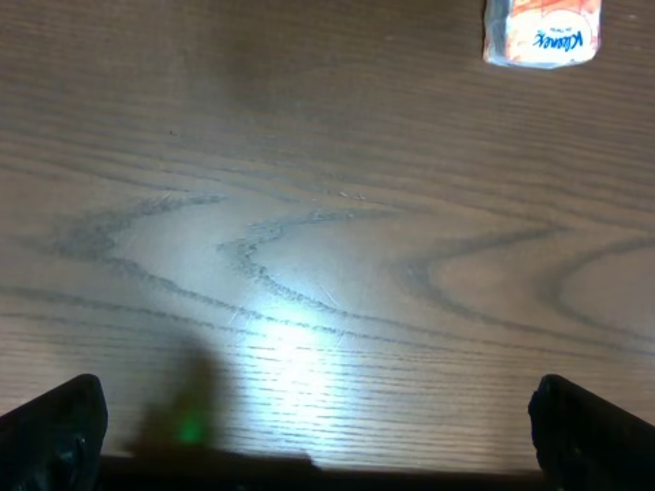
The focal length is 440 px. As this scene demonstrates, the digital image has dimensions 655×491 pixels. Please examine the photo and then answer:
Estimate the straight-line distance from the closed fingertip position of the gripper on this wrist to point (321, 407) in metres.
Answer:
0.23

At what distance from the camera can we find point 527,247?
297 mm

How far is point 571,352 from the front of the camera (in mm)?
326

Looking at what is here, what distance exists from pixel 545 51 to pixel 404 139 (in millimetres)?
85

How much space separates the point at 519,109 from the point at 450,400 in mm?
204

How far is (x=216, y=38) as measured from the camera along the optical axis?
0.24m

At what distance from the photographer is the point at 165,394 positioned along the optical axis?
29.2cm

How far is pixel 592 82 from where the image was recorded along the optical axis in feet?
0.89

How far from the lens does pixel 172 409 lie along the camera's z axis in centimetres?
29.6

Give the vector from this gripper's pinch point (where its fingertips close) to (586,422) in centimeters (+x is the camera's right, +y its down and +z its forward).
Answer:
(4.7, -0.4, -2.0)

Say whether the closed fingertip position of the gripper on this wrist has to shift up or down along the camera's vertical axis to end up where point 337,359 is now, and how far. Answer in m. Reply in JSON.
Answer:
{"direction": "down", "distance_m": 0.044}

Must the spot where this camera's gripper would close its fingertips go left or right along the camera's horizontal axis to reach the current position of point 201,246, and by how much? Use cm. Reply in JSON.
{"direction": "left", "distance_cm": 7.3}

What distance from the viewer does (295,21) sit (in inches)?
9.42

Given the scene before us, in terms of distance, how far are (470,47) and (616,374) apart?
264 mm

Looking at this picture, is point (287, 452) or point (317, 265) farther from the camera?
point (287, 452)

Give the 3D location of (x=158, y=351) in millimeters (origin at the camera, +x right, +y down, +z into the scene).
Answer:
(-109, 69, 283)

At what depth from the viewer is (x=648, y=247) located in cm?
30.9

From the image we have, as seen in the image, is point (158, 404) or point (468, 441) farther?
point (468, 441)

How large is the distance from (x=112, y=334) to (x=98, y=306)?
0.82 inches

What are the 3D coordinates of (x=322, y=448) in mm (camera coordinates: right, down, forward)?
(-4, 148, 321)

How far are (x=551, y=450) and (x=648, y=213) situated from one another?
0.930 feet

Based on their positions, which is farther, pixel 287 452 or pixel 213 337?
pixel 287 452

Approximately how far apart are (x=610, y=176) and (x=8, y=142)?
0.36 m

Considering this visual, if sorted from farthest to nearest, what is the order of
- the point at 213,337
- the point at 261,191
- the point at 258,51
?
the point at 213,337 → the point at 261,191 → the point at 258,51

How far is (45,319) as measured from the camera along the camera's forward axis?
0.27 meters

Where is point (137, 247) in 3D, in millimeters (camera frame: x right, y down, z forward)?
(-114, 1, 262)

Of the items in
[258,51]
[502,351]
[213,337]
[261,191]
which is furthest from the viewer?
[502,351]
